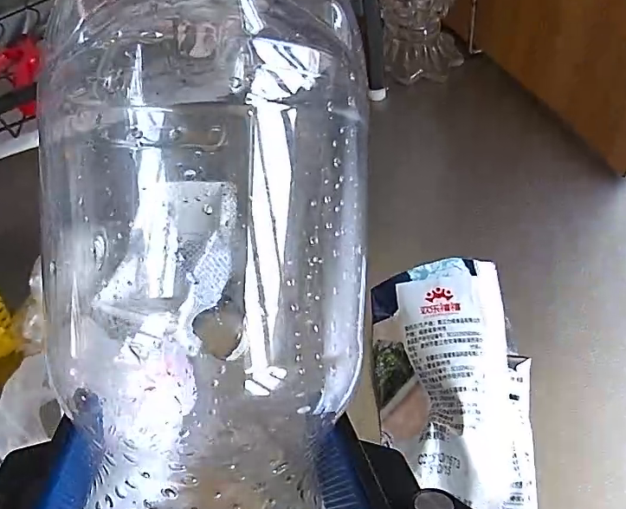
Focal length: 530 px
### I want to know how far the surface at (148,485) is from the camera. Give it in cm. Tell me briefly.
The depth of the surface at (148,485) is 9.3 centimeters.

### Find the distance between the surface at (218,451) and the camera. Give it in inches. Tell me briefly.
The surface at (218,451) has a depth from the camera of 3.7 inches.

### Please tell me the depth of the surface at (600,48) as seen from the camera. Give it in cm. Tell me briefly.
The camera is separated from the surface at (600,48) by 24.1 centimeters.

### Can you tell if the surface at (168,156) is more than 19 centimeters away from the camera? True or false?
false

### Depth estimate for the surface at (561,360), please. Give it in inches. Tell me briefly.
Looking through the camera, the surface at (561,360) is about 8.6 inches away.

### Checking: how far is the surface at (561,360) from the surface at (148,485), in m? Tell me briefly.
The surface at (148,485) lies at a distance from the surface at (561,360) of about 0.192 meters.

